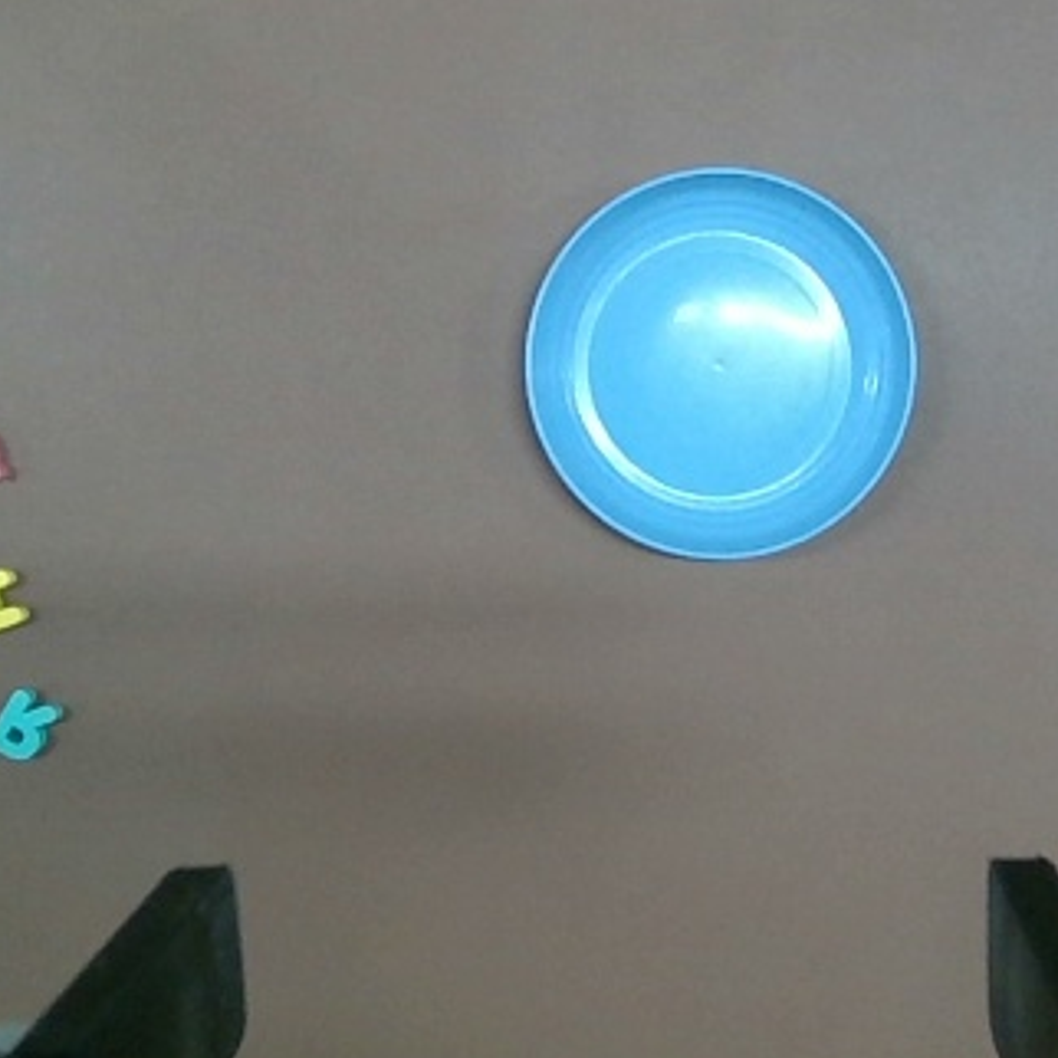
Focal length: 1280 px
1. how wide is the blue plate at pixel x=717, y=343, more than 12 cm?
Yep
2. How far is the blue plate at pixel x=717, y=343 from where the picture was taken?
Its depth is about 662 mm.
